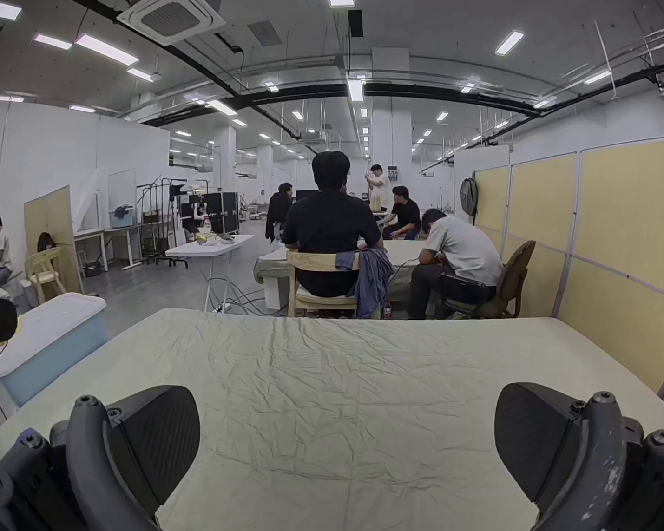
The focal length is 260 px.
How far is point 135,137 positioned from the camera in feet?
14.443

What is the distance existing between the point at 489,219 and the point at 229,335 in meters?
2.686

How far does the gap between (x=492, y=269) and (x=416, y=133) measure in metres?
7.016

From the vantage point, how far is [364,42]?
5.204m

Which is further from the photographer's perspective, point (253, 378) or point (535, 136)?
point (535, 136)

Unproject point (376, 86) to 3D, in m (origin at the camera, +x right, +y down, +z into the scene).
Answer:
(0.990, -4.214, 5.218)

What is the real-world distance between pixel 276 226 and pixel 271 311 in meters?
2.091

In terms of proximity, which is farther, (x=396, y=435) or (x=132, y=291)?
(x=132, y=291)

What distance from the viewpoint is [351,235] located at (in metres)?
1.361

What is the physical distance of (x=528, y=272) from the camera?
1.682m

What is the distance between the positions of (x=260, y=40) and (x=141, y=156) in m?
4.035

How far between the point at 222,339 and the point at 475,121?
8995 millimetres

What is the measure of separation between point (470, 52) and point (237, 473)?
8383 millimetres

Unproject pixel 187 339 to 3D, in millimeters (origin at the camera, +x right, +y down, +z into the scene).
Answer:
(-573, 293, 918)

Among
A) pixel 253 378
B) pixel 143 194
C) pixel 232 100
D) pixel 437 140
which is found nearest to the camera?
pixel 253 378

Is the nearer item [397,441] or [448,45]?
[397,441]

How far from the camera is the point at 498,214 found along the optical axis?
2.281 metres

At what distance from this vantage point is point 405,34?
15.095 ft

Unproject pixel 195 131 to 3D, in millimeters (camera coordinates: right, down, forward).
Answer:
(-4376, -4165, 6927)

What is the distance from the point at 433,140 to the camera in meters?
6.959

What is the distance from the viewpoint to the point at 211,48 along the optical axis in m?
4.819

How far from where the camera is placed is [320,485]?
39.5 centimetres

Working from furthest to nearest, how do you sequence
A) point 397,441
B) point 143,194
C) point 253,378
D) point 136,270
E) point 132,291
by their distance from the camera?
point 143,194
point 136,270
point 132,291
point 253,378
point 397,441
